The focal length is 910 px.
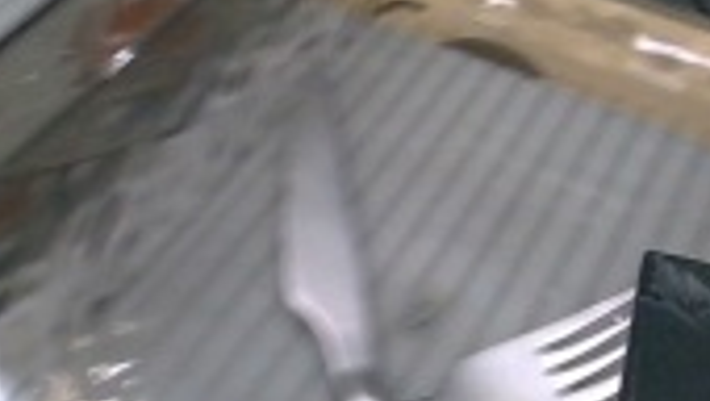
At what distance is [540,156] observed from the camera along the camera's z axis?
0.986ft

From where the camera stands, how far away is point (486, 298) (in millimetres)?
261

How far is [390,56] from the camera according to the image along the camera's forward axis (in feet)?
1.071

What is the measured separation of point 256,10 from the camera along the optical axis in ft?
0.852

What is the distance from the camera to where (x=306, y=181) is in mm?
278

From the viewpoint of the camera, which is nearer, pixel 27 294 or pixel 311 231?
pixel 27 294

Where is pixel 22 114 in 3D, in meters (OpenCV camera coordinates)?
(-0.083, -0.022, 0.219)

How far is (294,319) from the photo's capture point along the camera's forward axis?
9.73 inches

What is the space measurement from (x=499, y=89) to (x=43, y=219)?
17.1 centimetres

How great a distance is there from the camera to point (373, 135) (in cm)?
29.9

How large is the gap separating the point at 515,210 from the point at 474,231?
0.054 feet

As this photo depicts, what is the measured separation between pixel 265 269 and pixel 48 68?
82mm

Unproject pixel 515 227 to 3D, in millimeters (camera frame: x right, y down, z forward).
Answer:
(46, 8, 279)

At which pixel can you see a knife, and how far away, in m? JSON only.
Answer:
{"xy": [332, 286], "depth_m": 0.252}

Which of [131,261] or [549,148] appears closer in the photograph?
[131,261]

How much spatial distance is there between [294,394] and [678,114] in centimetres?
16.3

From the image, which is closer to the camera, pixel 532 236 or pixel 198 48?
pixel 198 48

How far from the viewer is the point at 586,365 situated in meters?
0.238
